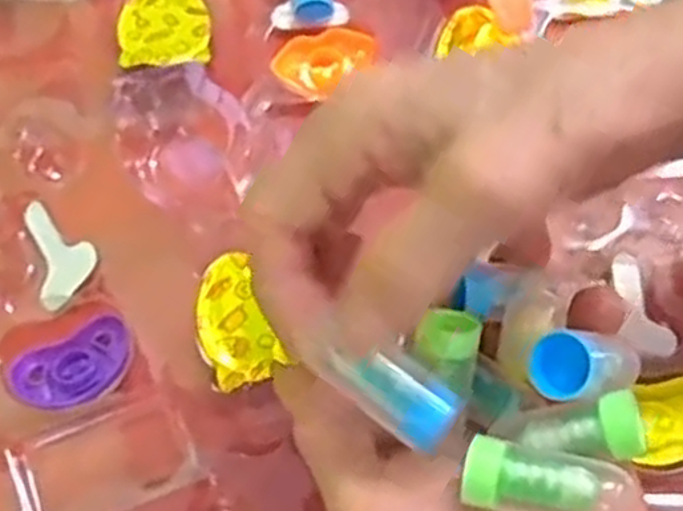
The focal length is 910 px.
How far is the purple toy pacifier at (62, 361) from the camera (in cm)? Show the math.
Opposite edges: (11, 395), (131, 336)
Real size ≈ 5.1 cm
Size in the image = √((131 - 11)² + (395 - 336)²) = 134 px
Distance = focal length × real size / size in the image = 910 × 5.1 / 134 = 34.6 cm
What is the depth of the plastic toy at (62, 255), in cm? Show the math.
Opposite edges: (35, 200), (57, 312)
Real size ≈ 4.6 cm
Size in the image = √((57 - 35)² + (312 - 200)²) = 114 px
Distance = focal length × real size / size in the image = 910 × 4.6 / 114 = 36.7 cm
